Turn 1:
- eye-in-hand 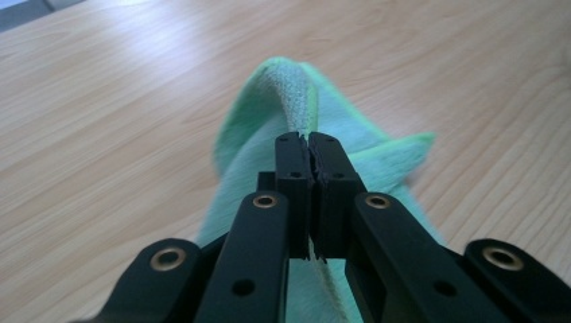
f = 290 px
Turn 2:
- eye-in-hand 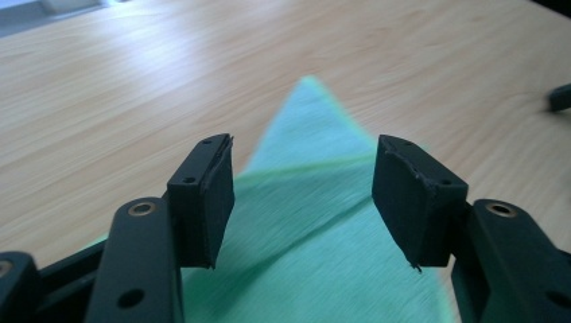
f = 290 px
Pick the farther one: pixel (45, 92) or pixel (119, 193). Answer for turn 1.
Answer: Pixel (45, 92).
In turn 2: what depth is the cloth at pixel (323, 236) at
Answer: 20.1 centimeters.
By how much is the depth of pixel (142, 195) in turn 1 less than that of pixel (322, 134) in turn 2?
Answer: 5.3 centimeters.
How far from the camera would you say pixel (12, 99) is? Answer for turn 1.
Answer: 24.0 centimeters.
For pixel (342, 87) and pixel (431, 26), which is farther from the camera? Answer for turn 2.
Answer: Pixel (431, 26).
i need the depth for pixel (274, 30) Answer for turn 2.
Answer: 32.6 centimeters.
